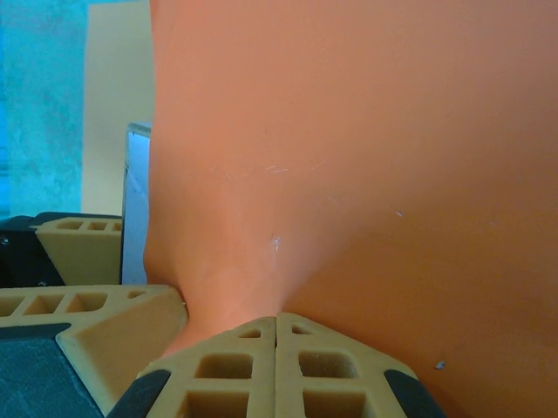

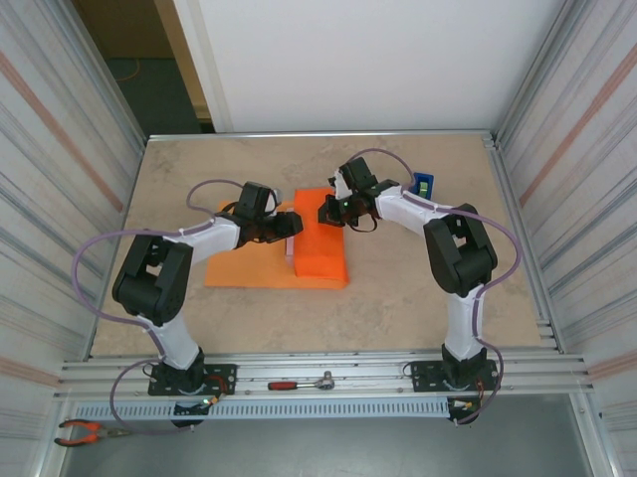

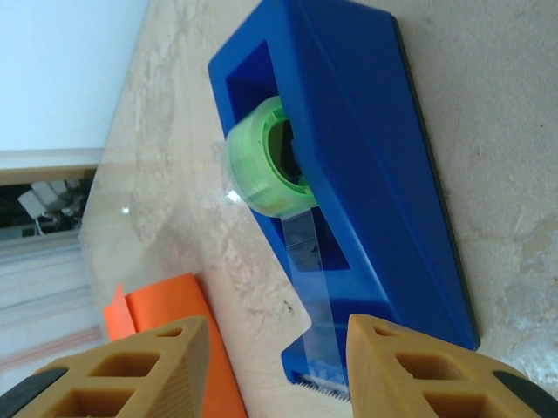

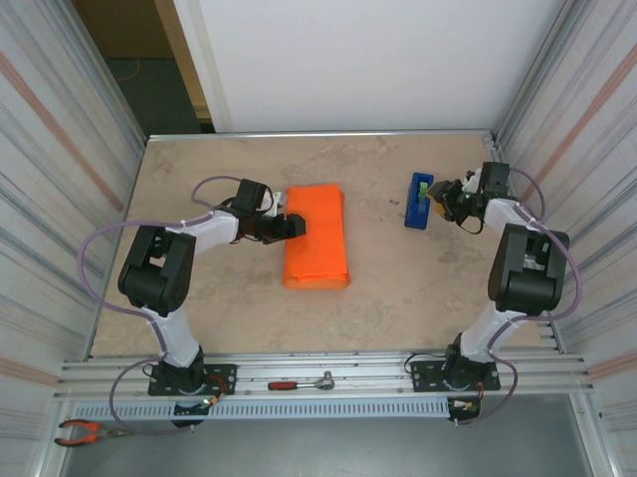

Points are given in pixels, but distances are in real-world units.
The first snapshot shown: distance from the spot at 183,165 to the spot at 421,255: 7.5 centimetres
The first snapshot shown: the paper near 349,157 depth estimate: 7.4 centimetres
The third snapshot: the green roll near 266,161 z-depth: 11.6 centimetres
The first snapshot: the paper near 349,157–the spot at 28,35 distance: 47.0 centimetres
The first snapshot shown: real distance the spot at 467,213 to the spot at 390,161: 1.7 centimetres
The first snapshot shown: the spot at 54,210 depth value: 39.2 centimetres
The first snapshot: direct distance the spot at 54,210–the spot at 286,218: 40.0 centimetres
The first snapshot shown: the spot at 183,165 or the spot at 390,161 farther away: The spot at 183,165
